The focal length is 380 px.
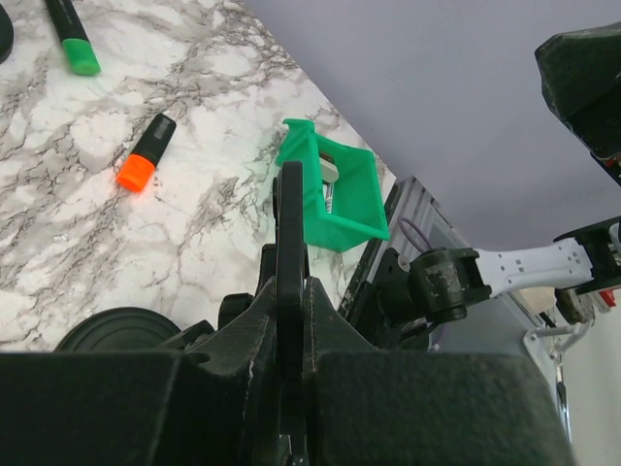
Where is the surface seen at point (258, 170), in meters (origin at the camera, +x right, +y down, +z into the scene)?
(-0.073, -0.089, 0.503)

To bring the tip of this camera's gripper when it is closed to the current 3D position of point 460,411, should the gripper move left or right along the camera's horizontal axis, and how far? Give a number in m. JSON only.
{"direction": "right", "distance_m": 0.019}

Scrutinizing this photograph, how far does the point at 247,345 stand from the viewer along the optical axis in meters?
0.08

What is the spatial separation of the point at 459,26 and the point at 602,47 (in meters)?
0.43

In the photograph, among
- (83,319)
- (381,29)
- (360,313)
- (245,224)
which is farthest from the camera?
(381,29)

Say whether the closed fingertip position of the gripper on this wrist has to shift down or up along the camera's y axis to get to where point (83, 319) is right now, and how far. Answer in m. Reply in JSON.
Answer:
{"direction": "down", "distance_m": 0.047}

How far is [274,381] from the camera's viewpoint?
84 millimetres

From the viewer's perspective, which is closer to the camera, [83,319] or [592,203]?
[83,319]

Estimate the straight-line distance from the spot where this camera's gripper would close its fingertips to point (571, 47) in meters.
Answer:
0.19

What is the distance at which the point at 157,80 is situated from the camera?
45.3 cm

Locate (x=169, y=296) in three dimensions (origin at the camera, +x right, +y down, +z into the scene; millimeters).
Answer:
(-138, 56, 362)

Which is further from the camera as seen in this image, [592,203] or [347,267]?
[592,203]

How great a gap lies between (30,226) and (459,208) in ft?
2.30

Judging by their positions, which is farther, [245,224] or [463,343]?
[463,343]

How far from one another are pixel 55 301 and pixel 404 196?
58.0cm

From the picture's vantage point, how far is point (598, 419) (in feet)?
2.89

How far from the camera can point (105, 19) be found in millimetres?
437

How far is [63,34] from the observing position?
0.38 m

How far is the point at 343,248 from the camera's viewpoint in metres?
0.53

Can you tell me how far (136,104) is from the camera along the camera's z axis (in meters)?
0.42

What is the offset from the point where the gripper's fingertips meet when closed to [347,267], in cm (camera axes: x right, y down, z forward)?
(5.5, 2.3, 39.1)

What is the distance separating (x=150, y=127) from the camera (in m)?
0.41

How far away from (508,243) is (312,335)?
0.79 m

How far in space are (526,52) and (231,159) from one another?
459 mm

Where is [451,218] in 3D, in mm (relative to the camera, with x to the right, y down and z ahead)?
(288, -39, 793)

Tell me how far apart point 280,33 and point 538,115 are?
455 mm

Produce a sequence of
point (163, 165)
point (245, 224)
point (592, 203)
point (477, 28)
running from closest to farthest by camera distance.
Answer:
point (163, 165), point (245, 224), point (477, 28), point (592, 203)
